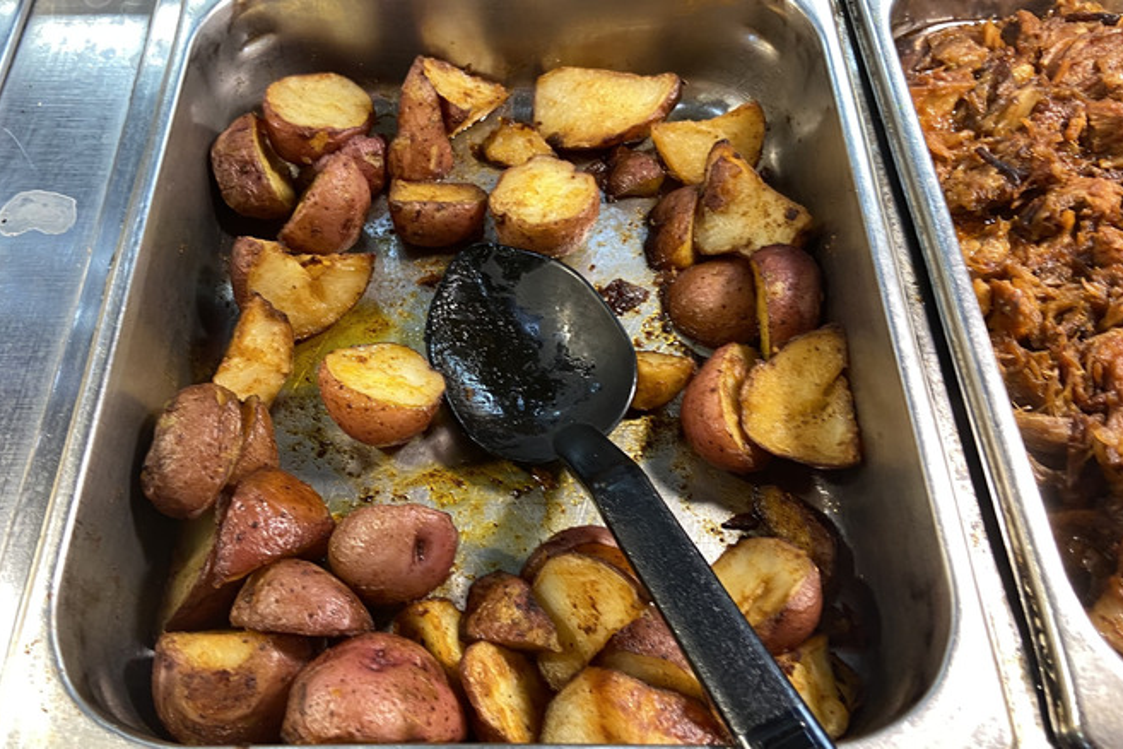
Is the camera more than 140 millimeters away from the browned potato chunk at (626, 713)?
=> Yes
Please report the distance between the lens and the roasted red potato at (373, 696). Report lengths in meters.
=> 0.285 meters
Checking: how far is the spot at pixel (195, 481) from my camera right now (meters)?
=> 0.339 meters
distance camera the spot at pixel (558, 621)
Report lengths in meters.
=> 0.324 meters
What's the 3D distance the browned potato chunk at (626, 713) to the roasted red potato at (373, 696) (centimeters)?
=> 7.4 centimeters
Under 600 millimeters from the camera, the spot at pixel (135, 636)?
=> Yes
